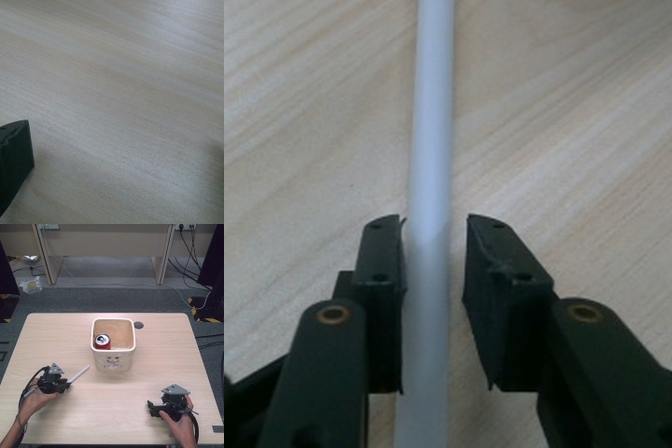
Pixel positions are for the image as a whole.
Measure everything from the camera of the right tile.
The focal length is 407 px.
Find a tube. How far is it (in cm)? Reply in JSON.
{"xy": [430, 140], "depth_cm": 11.6}
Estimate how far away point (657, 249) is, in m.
0.118
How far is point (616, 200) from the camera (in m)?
0.123
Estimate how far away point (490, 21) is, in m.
0.146
